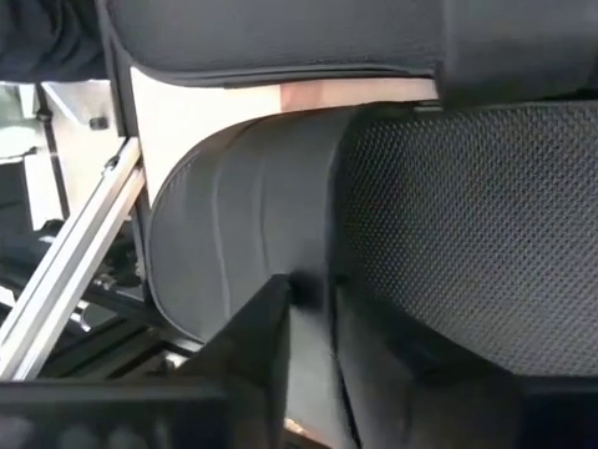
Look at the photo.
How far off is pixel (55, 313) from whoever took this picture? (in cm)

19.8 cm

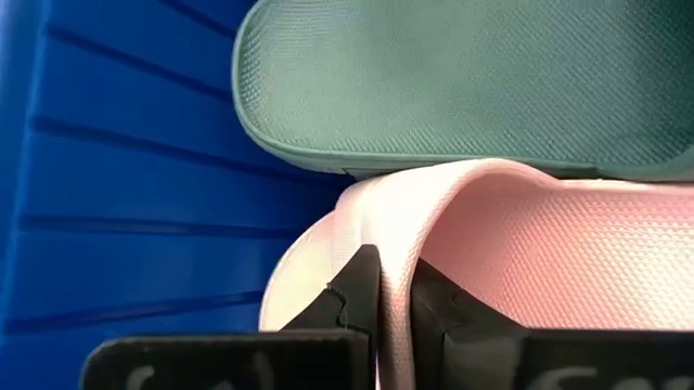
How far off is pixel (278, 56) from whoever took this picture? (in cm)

15.1 cm

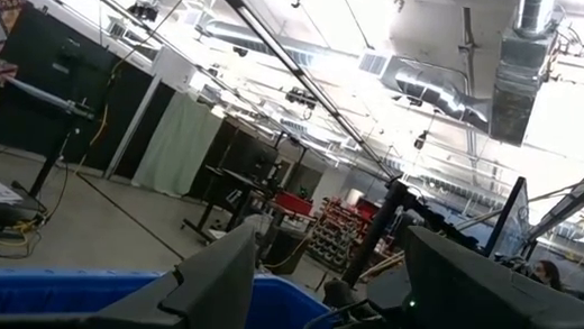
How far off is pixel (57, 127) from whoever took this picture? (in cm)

301.7 cm

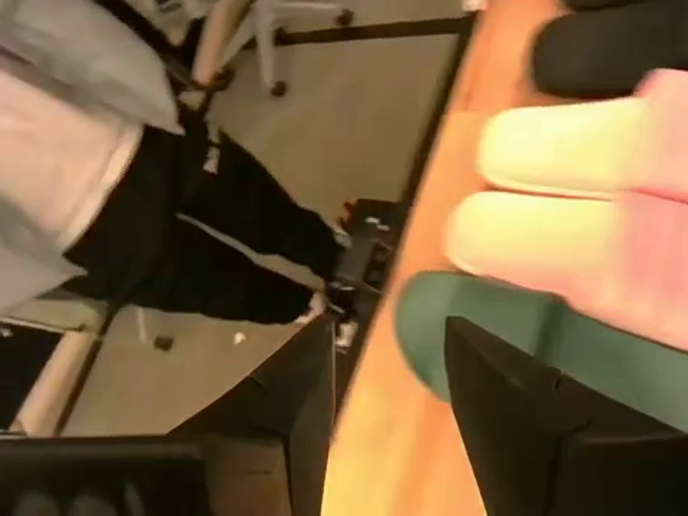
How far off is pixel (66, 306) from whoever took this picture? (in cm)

213.5 cm

